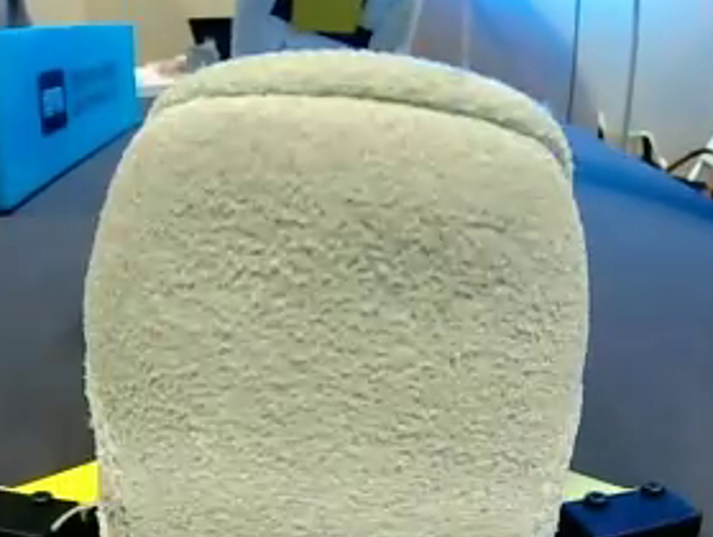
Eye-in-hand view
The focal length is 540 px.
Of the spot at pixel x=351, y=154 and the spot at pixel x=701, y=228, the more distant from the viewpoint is the spot at pixel x=701, y=228.
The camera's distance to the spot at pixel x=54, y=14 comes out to eighty-one inches.
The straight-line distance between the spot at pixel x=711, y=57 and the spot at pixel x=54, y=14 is one hundred twenty inches.
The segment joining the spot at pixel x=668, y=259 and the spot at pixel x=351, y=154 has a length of fourteen inches.
